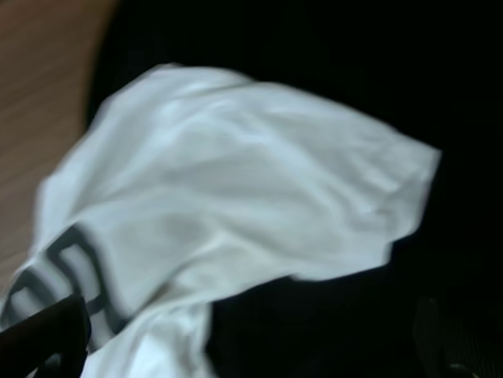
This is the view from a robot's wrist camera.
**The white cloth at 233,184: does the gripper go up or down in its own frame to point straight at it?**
down

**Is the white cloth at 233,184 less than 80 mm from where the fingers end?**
nope

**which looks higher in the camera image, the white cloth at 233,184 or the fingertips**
the white cloth at 233,184

